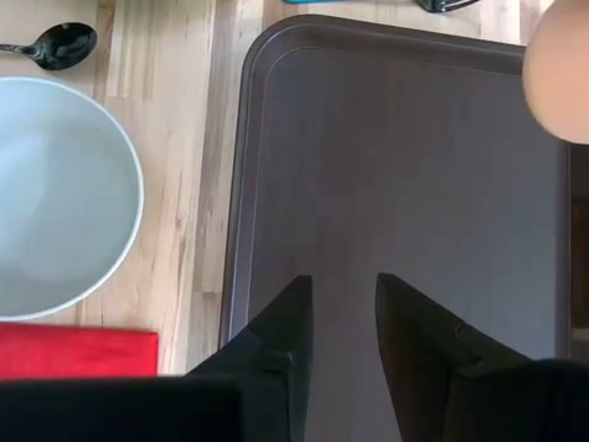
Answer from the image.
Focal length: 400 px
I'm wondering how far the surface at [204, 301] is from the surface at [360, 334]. Somewhere around 14.4 cm.
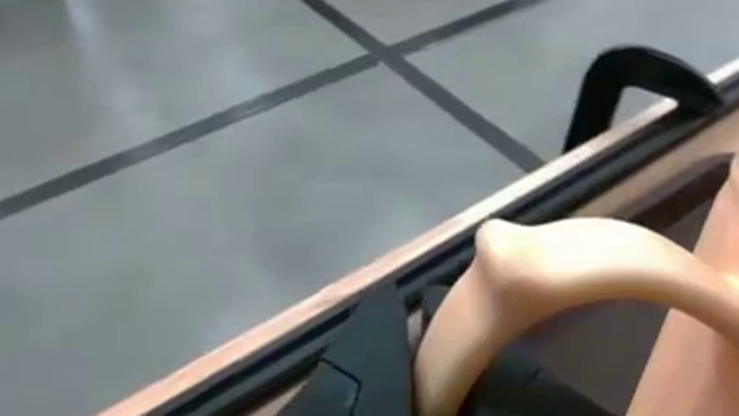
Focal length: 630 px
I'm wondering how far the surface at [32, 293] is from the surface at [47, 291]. Somewhere around 3.6 cm.
